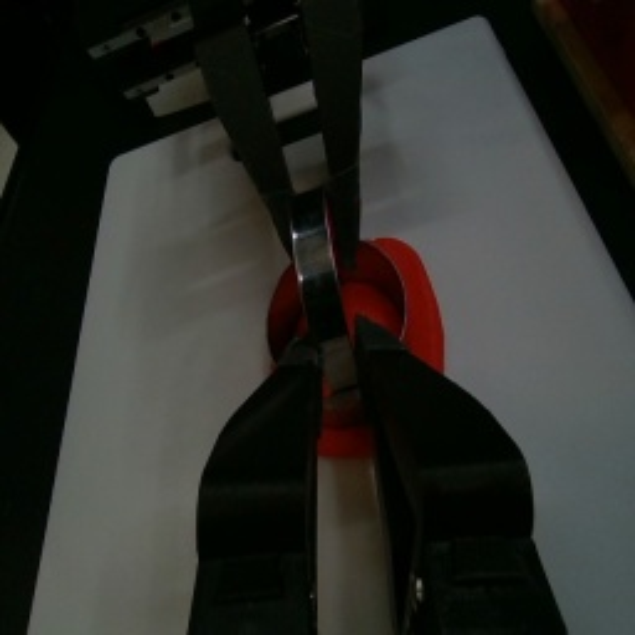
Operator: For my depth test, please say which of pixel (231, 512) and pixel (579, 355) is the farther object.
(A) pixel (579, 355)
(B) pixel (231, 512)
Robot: A
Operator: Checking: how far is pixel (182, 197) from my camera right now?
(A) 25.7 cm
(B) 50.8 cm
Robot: A
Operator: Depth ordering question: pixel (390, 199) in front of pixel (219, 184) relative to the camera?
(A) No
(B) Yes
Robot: B
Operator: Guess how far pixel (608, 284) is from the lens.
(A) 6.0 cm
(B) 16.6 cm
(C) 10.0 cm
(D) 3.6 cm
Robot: B
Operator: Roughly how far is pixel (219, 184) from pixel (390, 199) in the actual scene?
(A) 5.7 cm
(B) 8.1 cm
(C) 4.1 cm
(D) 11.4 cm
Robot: D
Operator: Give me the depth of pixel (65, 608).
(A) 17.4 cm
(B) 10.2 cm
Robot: A
